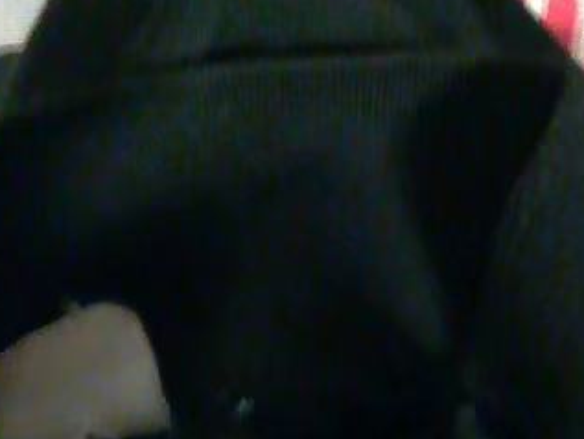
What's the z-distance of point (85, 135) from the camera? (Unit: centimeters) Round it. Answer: Its depth is about 11 centimeters.
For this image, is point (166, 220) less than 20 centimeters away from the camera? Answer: Yes
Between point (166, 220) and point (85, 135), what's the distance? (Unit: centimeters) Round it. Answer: Just about 2 centimeters.
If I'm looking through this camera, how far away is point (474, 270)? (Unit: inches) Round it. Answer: Close to 4 inches.
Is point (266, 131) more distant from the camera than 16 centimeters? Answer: No
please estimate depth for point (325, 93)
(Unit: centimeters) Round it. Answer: Roughly 11 centimeters from the viewpoint.
